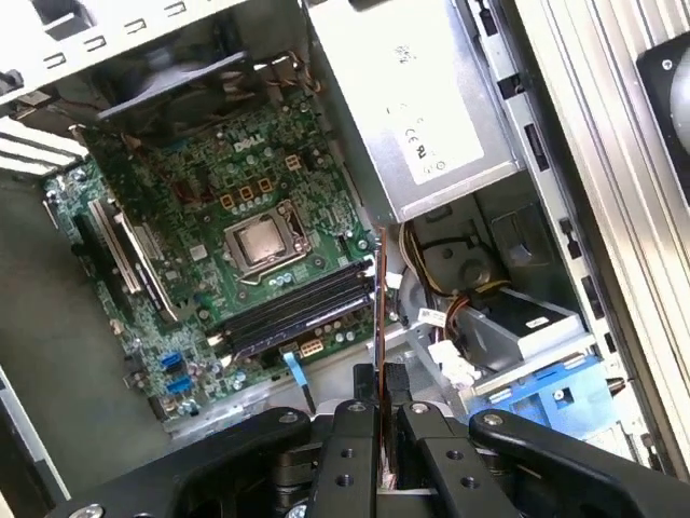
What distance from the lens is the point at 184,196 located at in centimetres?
37.6

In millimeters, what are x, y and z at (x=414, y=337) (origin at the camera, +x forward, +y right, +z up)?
(397, 64, -68)

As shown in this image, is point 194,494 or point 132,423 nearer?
point 194,494

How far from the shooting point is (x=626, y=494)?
0.255ft

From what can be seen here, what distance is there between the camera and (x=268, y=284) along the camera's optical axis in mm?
387

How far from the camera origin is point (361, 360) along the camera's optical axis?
412 mm

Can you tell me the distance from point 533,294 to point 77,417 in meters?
0.35

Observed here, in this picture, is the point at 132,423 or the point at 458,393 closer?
the point at 458,393

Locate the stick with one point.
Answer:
[381, 325]

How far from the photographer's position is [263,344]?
370 mm

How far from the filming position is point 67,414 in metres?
0.29

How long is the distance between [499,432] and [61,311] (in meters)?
0.35

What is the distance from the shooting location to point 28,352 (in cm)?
28.4

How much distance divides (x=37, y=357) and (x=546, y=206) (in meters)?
0.34

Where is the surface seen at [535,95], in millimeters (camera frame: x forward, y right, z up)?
(230, 103, 91)

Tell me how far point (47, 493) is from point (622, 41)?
1.853 ft

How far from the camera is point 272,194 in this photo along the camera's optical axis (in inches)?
14.93

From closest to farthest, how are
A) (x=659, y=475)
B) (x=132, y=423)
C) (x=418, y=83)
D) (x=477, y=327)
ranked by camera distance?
(x=659, y=475)
(x=418, y=83)
(x=477, y=327)
(x=132, y=423)
